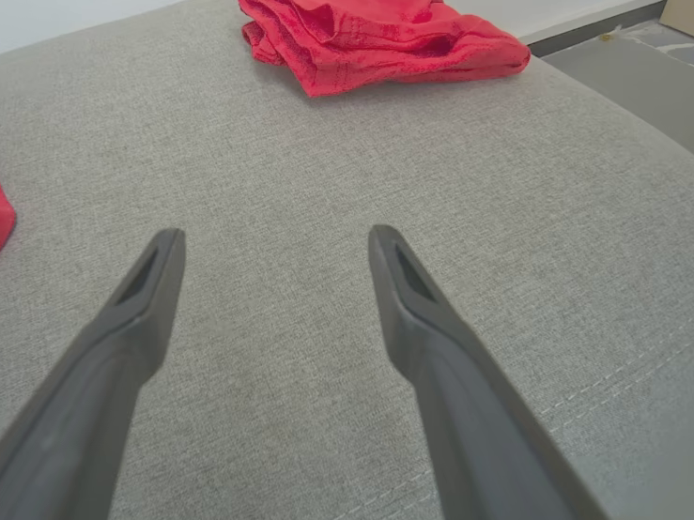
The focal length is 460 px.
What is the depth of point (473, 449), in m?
0.064
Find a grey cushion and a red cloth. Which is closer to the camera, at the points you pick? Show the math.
Grey cushion: at (590, 246), depth ≈ 20.5 cm
Red cloth: at (356, 25), depth ≈ 24.9 cm
Comparison: 20.5 < 24.9
Closer: grey cushion
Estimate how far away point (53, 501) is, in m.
0.055
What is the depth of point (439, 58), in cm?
26.2
